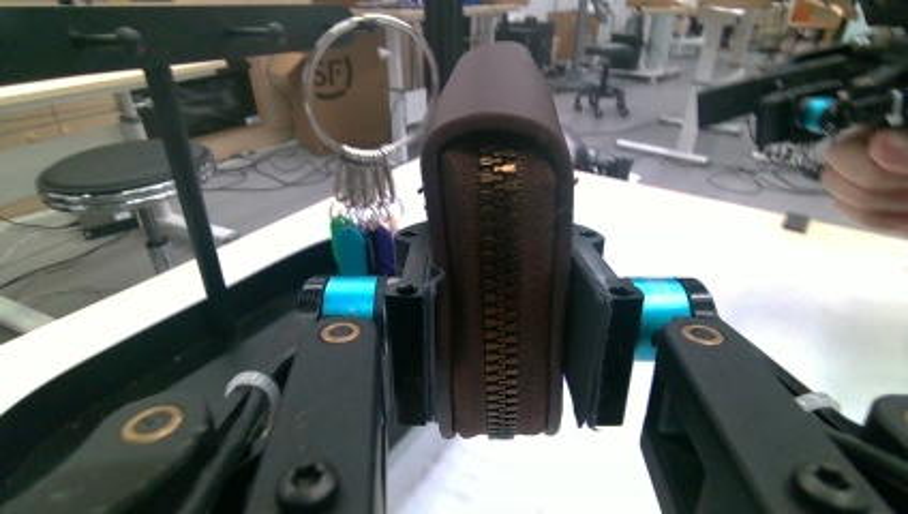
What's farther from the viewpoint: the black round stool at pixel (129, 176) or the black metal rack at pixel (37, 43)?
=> black round stool
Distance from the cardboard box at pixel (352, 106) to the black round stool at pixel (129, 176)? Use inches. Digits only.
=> 67.1
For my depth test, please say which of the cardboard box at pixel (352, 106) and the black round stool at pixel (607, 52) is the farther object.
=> black round stool
